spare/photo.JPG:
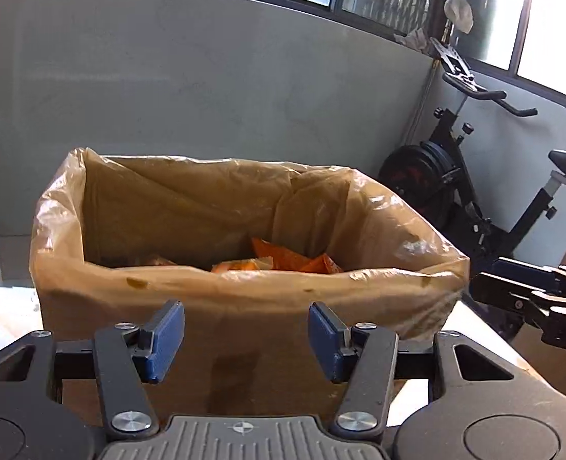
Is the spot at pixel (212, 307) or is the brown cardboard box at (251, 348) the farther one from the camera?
brown cardboard box at (251, 348)
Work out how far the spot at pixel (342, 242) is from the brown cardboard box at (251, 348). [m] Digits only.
0.214
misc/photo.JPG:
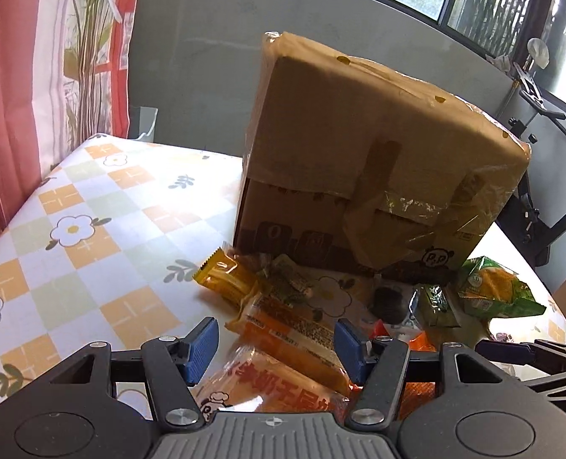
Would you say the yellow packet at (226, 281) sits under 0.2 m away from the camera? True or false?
false
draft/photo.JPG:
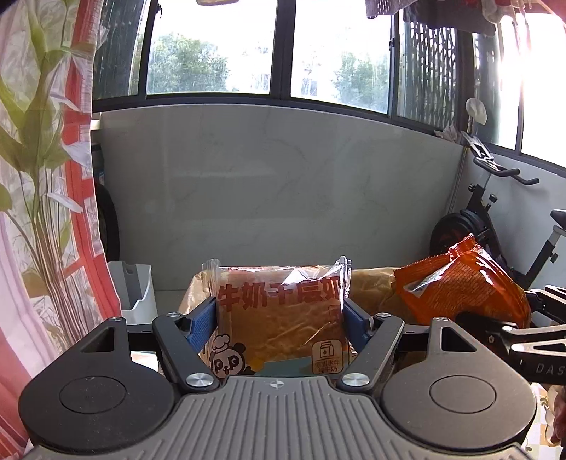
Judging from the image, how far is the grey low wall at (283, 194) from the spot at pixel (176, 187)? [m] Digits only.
0.537
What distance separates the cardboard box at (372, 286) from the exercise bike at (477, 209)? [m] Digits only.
1.449
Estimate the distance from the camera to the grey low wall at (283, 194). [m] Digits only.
1.344
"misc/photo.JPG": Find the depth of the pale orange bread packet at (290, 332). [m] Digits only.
0.247
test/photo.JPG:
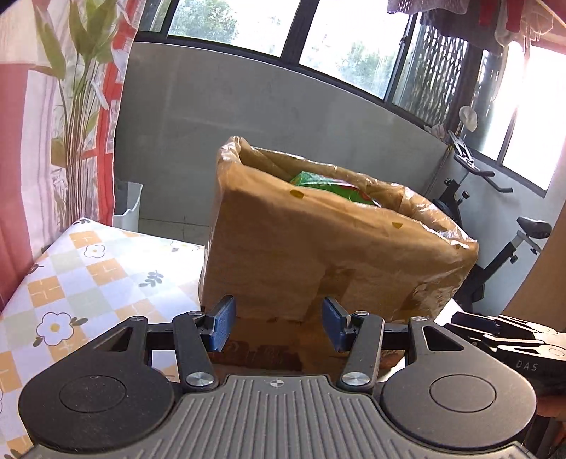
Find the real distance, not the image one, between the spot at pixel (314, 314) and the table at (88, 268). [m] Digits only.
0.344
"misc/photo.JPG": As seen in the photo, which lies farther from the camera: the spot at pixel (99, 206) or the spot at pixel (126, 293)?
spot at pixel (99, 206)
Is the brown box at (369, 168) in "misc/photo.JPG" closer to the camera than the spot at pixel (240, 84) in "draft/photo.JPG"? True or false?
true
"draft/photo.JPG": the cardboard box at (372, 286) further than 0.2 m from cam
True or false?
true
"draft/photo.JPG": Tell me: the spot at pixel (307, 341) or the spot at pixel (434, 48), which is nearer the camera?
spot at pixel (307, 341)
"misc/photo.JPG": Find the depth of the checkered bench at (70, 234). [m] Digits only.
0.297
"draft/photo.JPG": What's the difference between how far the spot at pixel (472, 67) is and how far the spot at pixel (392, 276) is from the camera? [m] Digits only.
1.031
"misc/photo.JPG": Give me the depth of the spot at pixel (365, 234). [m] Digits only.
0.302
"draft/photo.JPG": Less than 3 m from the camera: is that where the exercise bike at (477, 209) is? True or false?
true
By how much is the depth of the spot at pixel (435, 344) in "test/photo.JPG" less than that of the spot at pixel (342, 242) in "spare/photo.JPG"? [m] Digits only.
0.333
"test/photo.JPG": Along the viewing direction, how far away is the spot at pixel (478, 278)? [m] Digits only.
1.170
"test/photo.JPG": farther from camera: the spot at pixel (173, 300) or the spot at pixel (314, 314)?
spot at pixel (173, 300)
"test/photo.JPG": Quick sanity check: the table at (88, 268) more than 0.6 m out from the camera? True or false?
false
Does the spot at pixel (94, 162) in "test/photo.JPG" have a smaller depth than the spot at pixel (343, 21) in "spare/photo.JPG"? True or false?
true
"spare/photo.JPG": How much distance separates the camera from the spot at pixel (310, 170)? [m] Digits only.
0.410
